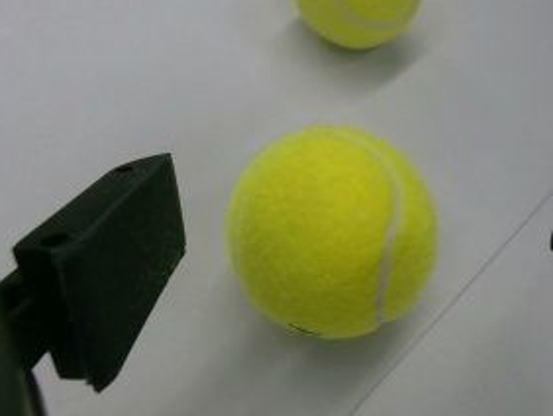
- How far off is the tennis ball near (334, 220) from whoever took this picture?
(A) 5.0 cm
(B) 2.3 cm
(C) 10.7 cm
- C
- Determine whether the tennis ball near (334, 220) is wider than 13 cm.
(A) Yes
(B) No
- B
